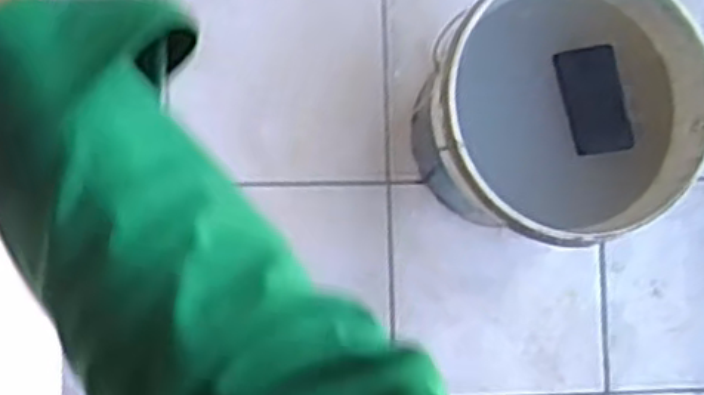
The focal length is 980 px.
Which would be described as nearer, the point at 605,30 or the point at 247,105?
the point at 605,30

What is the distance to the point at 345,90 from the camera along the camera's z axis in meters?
1.384

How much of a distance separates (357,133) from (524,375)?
42.4 cm

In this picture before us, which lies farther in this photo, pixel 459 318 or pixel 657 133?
pixel 459 318

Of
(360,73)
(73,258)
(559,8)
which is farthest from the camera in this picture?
(360,73)

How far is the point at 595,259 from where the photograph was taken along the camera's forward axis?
1.400m

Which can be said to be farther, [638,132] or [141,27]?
[638,132]

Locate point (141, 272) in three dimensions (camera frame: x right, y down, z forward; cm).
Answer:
(-6.9, 2.5, 31.6)

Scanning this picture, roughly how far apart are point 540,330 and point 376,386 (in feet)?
3.823

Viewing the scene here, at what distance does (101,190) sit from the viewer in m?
0.324

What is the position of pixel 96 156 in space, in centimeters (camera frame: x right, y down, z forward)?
(-8.6, -1.4, 32.7)

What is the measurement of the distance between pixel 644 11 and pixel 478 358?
1.778 ft

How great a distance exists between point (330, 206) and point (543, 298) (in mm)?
338

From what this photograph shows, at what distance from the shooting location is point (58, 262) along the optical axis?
0.325 metres

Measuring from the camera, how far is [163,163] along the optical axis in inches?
13.31

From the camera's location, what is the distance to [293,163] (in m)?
1.389

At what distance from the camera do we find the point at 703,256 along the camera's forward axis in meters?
1.473

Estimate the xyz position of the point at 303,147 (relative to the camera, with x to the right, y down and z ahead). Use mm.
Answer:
(-68, -72, 1389)

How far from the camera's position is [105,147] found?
0.329m

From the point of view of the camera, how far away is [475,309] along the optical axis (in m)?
1.409

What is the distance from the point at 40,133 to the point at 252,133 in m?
1.073

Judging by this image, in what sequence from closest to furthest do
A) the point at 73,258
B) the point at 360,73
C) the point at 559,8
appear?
the point at 73,258
the point at 559,8
the point at 360,73

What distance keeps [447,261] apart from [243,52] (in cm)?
41.5
